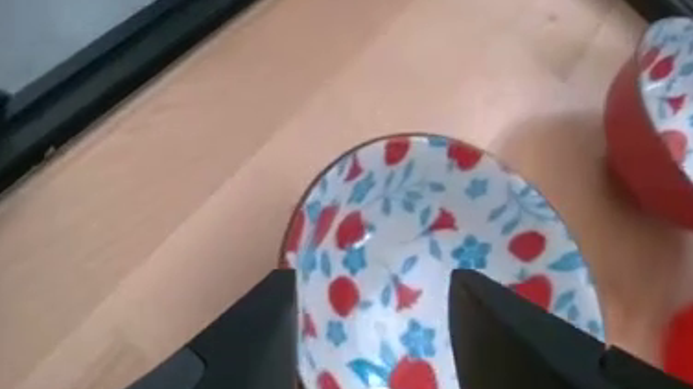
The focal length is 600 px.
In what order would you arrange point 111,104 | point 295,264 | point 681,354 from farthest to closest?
1. point 681,354
2. point 111,104
3. point 295,264

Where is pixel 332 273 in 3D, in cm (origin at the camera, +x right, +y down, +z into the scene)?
(-0.6, 3.0, 22.3)

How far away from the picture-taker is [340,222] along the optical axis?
0.22m

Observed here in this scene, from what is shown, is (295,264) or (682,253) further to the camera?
(682,253)

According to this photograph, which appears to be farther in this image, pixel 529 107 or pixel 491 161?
pixel 529 107

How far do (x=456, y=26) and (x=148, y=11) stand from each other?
16.7cm

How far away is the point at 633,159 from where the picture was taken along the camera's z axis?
294 mm

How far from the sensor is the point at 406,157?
0.707 ft

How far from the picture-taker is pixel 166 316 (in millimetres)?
206

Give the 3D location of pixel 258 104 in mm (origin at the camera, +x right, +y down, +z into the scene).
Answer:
(-39, -39, 259)

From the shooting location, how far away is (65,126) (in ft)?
0.70

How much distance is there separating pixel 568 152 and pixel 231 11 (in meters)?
0.19

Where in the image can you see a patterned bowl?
(437, 305)

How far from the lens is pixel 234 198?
0.772ft

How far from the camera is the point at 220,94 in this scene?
0.828 ft

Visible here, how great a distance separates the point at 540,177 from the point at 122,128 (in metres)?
0.20

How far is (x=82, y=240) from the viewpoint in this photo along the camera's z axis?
0.20 m

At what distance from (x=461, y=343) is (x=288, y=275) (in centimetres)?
3.0
